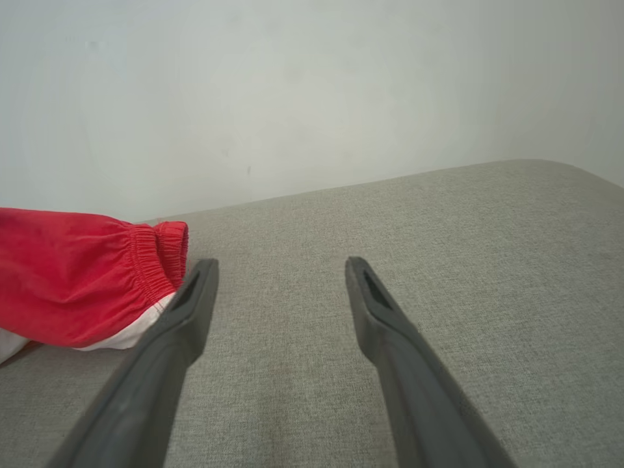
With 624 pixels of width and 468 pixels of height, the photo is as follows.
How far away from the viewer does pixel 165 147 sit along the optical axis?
0.531 meters

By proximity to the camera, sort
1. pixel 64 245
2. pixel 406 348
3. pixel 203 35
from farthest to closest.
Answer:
pixel 203 35, pixel 64 245, pixel 406 348

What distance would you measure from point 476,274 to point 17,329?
31.0cm

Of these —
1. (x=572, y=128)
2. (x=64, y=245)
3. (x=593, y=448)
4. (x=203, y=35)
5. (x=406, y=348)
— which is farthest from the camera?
(x=572, y=128)

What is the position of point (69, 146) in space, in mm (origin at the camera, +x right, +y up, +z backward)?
(-422, 153, -522)

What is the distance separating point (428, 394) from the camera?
0.066 m

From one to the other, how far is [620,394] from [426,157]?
1.482ft

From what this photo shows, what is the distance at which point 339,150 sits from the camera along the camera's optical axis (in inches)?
21.49

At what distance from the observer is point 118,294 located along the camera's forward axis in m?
0.201

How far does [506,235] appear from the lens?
0.274 metres

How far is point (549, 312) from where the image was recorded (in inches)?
8.02

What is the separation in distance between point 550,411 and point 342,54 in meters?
0.480

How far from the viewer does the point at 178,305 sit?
0.278 feet

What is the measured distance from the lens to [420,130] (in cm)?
53.3

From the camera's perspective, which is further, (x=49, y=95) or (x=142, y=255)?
(x=49, y=95)

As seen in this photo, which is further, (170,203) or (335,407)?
(170,203)

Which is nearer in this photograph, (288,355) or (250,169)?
(288,355)

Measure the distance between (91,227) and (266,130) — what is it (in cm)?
36.6

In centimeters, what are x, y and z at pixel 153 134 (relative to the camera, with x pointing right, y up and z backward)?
(-26.7, 16.8, -52.0)

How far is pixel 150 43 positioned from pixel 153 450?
0.554 metres

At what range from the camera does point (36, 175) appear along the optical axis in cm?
54.4

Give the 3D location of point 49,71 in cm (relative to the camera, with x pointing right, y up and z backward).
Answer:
(-41.5, 25.7, -46.4)

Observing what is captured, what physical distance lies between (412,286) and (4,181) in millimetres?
733
